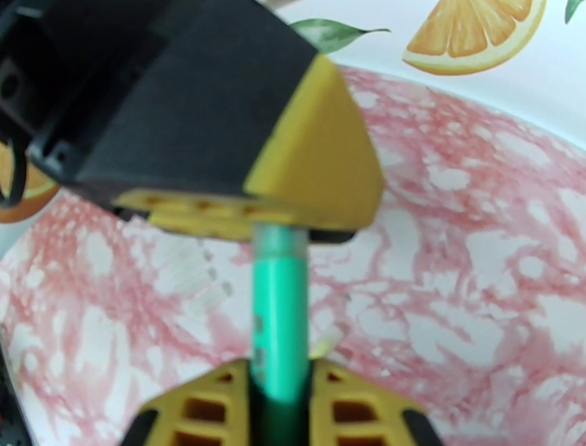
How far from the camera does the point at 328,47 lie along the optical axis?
55.0cm

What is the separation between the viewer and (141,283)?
325 millimetres

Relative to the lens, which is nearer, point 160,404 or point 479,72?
point 160,404

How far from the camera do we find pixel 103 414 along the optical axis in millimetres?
235

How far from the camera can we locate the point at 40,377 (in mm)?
265

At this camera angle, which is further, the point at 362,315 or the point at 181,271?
the point at 181,271

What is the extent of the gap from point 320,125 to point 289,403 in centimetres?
6.4

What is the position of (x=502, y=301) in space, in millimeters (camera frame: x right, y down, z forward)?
(181, 69, 238)

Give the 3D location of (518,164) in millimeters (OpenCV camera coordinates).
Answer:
(270, -67, 324)

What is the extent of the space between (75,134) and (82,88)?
0.035ft

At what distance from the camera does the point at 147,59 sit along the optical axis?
64 millimetres

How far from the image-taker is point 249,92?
0.060 m

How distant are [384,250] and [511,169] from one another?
194 mm

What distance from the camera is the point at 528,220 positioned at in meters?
0.278

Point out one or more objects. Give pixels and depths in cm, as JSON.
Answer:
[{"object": "single green pen", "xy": [279, 304], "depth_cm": 7.8}, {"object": "cap", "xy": [279, 243], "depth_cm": 8.0}]

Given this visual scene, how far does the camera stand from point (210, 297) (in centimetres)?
30.1

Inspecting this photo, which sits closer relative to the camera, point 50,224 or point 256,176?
point 256,176

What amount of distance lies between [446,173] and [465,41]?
0.222 meters
